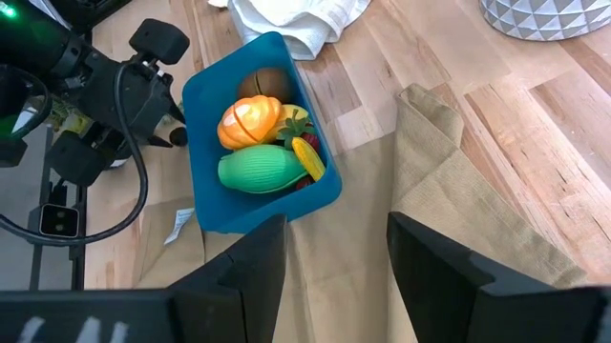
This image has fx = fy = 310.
How would you describe where the white patterned pot @ <529, 19> is, relative to the fingers, on all three gripper axes?
Answer:
0.174 meters to the right, 0.086 meters up and 0.195 meters forward, gripper frame.
How far do I need to slide sideways to line up with the white care label @ <183, 213>?
Answer:
From here, 0.159 meters to the left.
Forward gap along the approach axis between gripper tips and the white care label @ <183, 213>?
Answer:
0.222 meters or so.
